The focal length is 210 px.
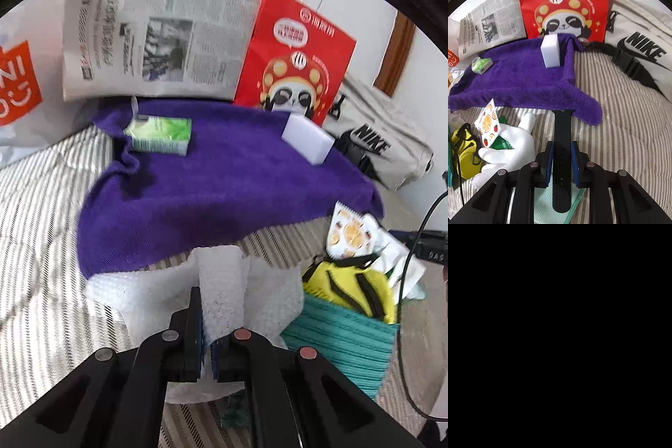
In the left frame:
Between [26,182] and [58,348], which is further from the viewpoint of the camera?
[26,182]

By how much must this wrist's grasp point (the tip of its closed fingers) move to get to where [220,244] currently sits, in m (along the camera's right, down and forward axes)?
(0.010, -0.028, 0.038)

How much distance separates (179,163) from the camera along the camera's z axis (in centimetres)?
21.5

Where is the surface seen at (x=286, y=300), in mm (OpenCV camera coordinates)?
(36, 42, 111)

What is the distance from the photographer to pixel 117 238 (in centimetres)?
11.9

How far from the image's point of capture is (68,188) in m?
0.164

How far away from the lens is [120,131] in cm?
18.4

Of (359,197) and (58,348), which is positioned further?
(359,197)

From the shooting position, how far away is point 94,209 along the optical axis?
0.117 metres

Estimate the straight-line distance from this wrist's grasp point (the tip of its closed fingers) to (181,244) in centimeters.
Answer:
4.0

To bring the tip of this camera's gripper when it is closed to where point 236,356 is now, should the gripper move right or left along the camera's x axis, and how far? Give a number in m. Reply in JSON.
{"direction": "right", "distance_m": 0.018}

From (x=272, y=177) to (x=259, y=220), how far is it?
94mm

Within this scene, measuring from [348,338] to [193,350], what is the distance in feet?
0.314

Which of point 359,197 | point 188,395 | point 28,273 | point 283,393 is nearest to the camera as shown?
point 283,393

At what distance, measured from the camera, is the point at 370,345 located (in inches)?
3.73

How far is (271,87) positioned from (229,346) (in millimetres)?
381

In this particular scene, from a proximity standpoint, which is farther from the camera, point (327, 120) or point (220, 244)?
point (327, 120)

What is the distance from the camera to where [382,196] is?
0.357 metres

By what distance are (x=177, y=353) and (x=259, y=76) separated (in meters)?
0.379

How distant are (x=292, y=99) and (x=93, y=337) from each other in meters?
0.440

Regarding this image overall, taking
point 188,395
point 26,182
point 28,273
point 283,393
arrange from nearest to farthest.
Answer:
point 283,393, point 188,395, point 28,273, point 26,182

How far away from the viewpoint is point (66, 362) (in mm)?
79

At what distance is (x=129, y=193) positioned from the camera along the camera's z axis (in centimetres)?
13.6

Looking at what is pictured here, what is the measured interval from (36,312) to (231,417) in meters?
0.140

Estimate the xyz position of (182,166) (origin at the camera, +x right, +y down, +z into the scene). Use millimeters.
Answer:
(-42, -61, 213)

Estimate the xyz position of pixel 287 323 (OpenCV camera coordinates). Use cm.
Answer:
(3.5, 5.3, 10.1)

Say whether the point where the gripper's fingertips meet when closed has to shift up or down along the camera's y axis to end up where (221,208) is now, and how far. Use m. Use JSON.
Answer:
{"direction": "up", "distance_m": 0.055}
